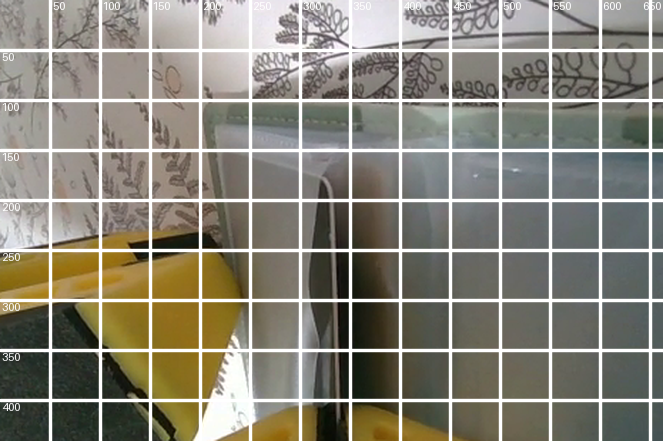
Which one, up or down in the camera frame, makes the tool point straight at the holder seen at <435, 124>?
Up

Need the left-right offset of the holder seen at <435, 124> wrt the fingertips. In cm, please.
Right by 1.7 centimetres

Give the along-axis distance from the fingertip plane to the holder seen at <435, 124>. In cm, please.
1.8 centimetres

